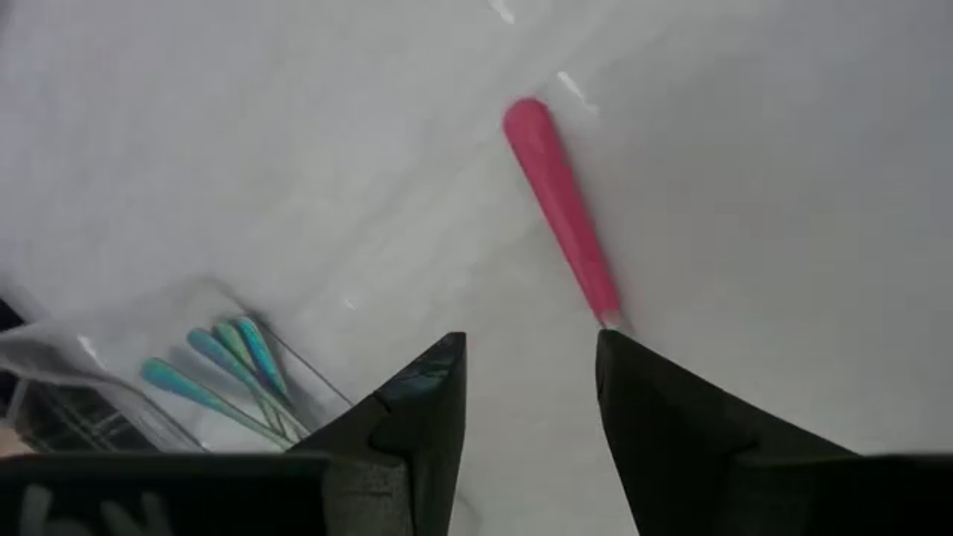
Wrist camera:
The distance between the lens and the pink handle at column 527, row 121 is 186 mm.
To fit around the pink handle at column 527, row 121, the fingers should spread 15 mm.
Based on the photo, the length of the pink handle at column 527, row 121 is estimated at 100 mm.
